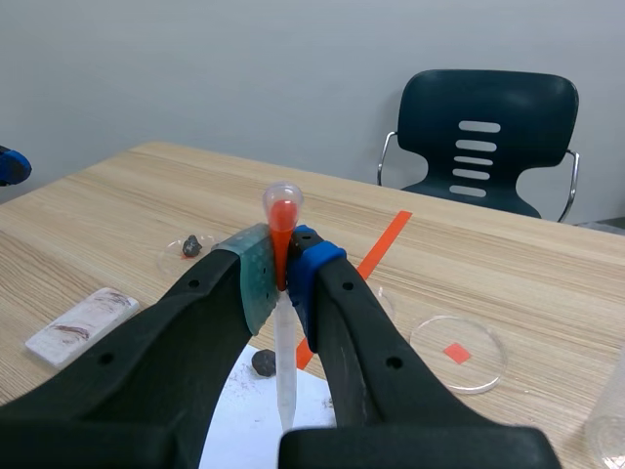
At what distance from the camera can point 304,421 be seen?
1.076 ft

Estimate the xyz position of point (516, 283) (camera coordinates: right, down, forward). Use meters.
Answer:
(0.235, 0.061, 0.452)

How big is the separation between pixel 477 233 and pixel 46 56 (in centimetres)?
113.2

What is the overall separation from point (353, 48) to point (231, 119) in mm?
402

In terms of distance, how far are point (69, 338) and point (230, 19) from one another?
0.87 metres

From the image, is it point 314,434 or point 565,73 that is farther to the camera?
point 565,73

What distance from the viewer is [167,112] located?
1108 millimetres

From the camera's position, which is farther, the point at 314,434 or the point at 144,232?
the point at 144,232

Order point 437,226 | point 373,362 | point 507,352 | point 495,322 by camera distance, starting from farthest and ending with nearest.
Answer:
point 437,226 → point 495,322 → point 507,352 → point 373,362

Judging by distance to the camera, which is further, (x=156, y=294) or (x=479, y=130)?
(x=479, y=130)

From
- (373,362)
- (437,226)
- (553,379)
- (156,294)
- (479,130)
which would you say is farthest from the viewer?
(479,130)

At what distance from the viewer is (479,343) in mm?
384

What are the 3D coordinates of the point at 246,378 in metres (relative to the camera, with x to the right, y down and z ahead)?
(-0.069, 0.140, 0.366)

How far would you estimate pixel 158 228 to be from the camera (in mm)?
604

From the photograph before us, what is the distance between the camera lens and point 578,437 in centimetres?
30.4

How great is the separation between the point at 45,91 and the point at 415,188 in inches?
43.45

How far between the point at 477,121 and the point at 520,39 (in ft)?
0.81

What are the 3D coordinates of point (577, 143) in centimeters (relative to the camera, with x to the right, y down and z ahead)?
(90.4, -31.3, 131.8)

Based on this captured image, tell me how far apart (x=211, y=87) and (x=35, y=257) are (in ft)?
2.28

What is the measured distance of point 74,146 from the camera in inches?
44.95

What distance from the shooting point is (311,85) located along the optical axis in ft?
3.57

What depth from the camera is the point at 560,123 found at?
946mm

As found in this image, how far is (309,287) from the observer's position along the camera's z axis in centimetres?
9.9
